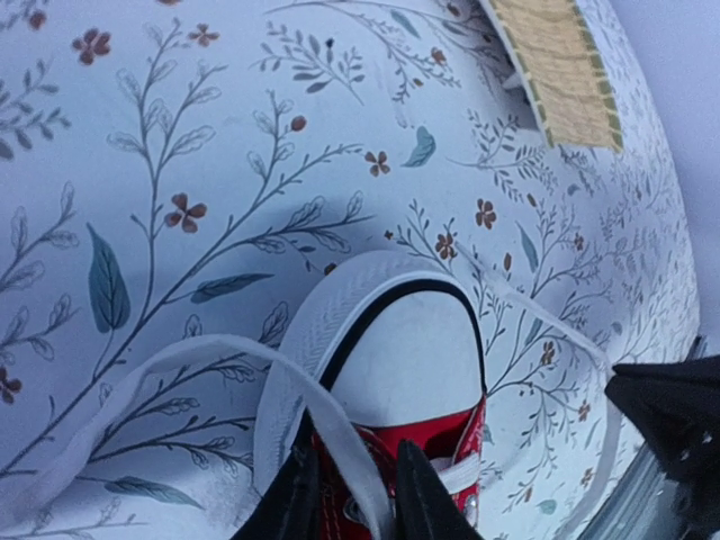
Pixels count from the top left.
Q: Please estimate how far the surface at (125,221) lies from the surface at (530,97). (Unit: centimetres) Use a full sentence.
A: Taking depth into account, the surface at (125,221) and the surface at (530,97) are 20.0 cm apart.
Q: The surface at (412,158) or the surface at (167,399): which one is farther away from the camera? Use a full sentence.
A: In this photo, of the surface at (412,158) and the surface at (167,399), the more distant one is the surface at (412,158).
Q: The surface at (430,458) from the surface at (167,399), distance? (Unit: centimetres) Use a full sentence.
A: A string stretched from the surface at (430,458) to the surface at (167,399) would measure 8.6 cm.
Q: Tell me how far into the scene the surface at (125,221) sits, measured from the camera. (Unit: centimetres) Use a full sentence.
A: The surface at (125,221) has a depth from the camera of 11.0 cm.
